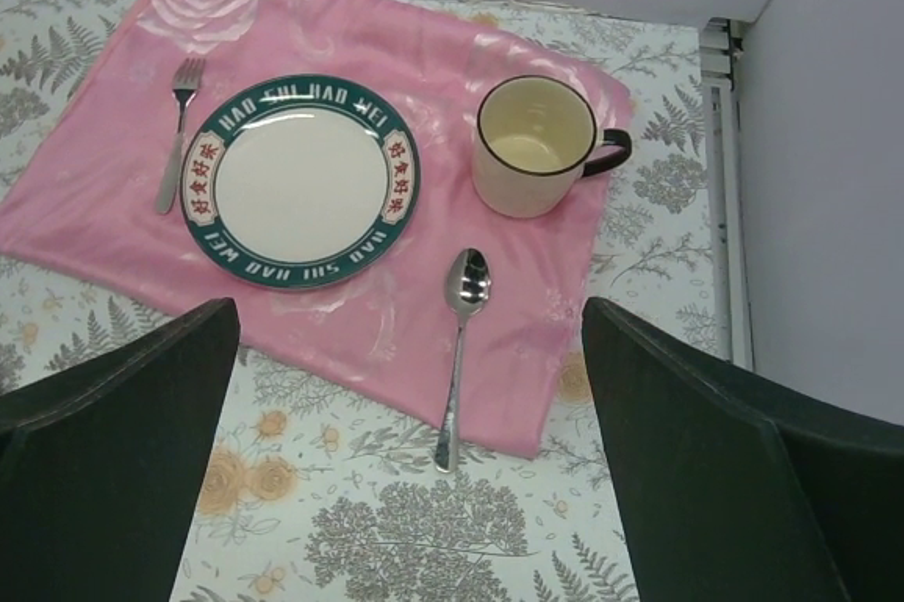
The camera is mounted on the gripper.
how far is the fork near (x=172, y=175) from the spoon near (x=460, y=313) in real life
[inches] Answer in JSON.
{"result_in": 10.8}
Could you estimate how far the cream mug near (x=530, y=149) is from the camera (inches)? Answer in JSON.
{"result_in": 20.6}
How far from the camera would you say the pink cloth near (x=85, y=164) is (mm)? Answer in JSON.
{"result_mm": 530}
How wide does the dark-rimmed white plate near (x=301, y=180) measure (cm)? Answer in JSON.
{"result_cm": 20.0}
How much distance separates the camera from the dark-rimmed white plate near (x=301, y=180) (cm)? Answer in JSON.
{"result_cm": 52.7}
